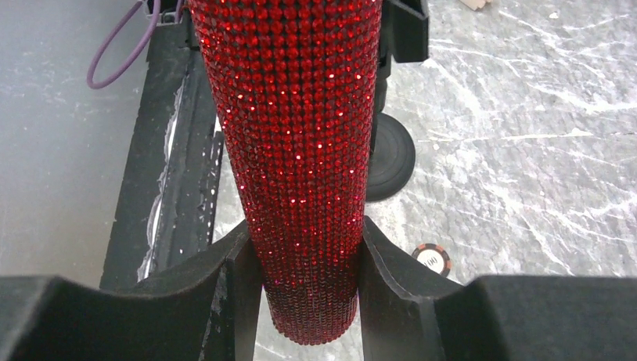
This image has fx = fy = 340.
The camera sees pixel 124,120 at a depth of 45 cm.
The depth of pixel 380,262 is 9 cm.
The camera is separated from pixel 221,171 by 41 cm.
